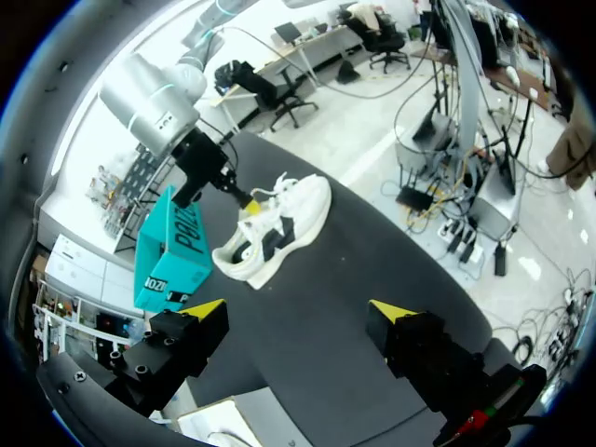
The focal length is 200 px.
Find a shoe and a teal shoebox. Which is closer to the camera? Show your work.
Shoe: pixel (291, 219), depth ~ 37.6 cm
Teal shoebox: pixel (172, 258), depth ~ 42.0 cm
Depths: 37.6 < 42.0
Answer: shoe
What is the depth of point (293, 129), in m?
2.102
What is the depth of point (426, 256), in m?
0.280
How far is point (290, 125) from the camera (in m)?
2.193
